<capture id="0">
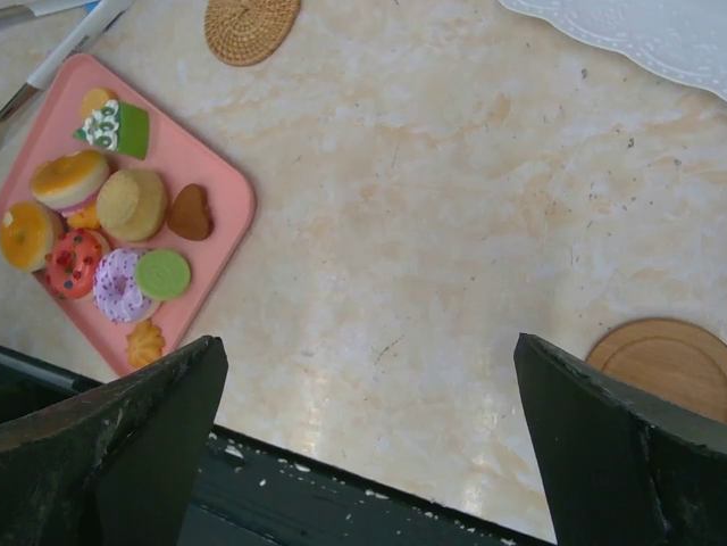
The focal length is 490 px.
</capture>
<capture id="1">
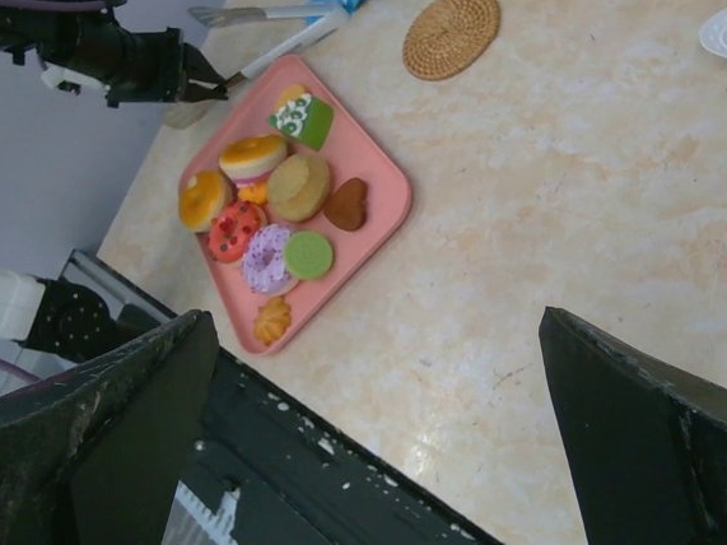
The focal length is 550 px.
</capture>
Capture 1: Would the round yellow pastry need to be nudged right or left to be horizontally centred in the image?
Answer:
Right.
